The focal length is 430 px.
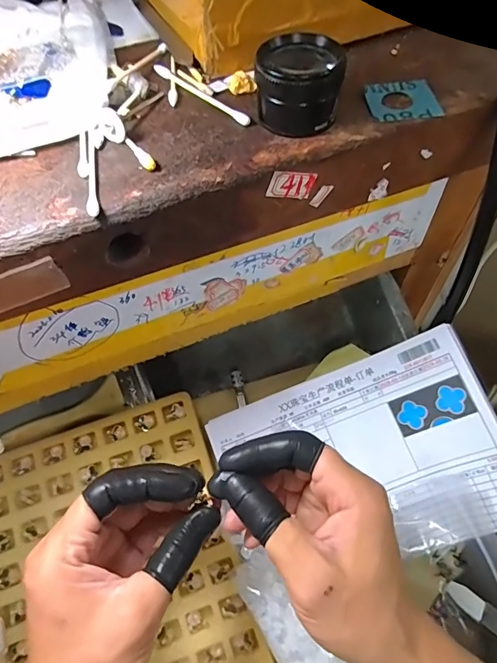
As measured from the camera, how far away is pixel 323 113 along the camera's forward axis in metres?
0.206

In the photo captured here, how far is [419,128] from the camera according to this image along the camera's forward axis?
8.51 inches

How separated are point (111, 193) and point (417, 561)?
0.317 m

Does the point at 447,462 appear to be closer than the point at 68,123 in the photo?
No

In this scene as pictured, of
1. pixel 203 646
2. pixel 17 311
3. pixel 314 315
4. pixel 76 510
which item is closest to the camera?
pixel 17 311

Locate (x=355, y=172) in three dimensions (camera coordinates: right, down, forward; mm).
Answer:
(55, -81, 222)

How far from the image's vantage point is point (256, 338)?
0.430m

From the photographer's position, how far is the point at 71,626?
0.208 metres

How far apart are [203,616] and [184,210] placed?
293 millimetres

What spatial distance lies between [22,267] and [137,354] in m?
0.125

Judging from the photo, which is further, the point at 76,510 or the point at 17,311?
the point at 76,510

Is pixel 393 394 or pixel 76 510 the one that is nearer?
pixel 76 510

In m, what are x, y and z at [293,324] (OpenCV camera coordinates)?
(0.045, -0.007, 0.434)

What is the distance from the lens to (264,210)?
21.9 centimetres

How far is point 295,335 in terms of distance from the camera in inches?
17.06

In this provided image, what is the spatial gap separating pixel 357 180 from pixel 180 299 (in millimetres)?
125

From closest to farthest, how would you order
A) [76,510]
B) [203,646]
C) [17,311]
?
[17,311], [76,510], [203,646]

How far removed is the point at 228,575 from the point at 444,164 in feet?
1.041

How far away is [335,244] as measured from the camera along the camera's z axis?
0.291m

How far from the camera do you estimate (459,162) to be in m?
0.251

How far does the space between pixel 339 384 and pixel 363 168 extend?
18.1 centimetres

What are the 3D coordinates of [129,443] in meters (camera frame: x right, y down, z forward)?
(-0.098, 0.092, 0.356)

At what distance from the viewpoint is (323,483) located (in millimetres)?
236
